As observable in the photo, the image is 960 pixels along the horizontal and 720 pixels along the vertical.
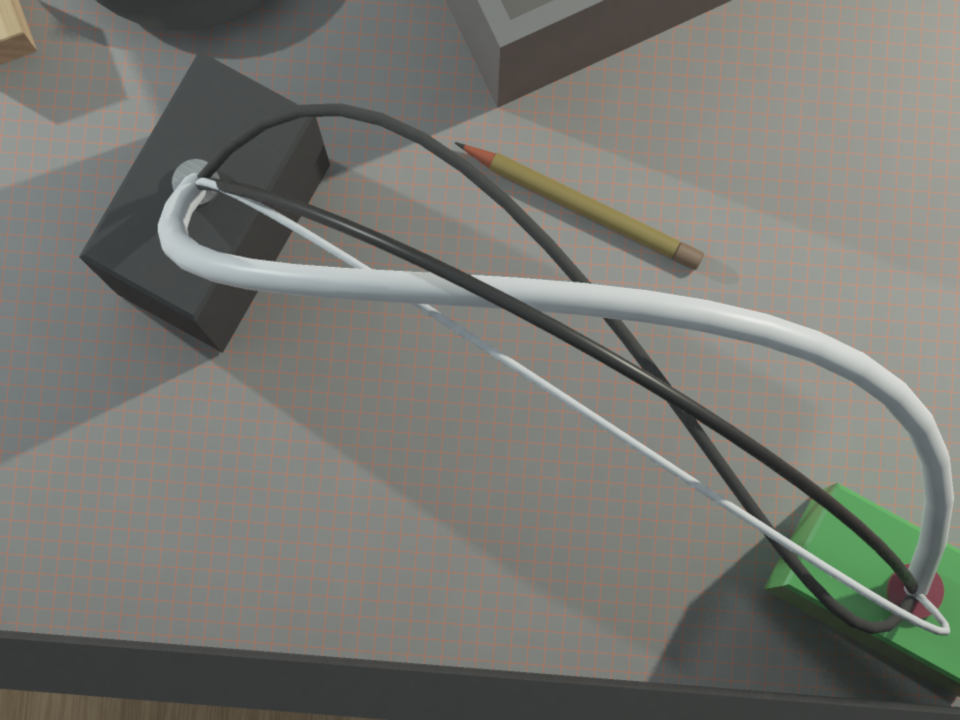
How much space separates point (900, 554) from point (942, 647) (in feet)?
0.16

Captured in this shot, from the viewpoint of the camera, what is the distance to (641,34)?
3.781 feet

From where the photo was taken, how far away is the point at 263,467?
114.1 cm

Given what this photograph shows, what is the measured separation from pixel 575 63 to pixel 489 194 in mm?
261

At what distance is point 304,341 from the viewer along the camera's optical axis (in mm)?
1149

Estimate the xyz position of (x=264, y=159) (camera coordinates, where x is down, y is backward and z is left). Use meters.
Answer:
(-0.093, -1.040, 0.100)

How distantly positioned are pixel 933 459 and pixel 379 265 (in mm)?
325

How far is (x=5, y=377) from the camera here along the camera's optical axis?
3.760 feet

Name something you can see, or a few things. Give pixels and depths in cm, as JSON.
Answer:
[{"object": "pen", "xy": [587, 206], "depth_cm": 114.8}]

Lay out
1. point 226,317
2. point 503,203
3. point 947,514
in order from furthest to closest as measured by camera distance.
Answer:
point 226,317 → point 947,514 → point 503,203

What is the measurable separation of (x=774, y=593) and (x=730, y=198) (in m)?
0.20

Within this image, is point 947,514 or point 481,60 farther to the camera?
point 481,60

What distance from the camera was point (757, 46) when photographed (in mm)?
1169

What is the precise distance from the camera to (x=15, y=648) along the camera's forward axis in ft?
2.92

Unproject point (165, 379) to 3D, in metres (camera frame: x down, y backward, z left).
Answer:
(0.010, -1.146, 0.161)

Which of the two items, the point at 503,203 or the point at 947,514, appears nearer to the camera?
the point at 503,203

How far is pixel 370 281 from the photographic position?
893 mm

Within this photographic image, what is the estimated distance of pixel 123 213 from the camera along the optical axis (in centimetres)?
103.7
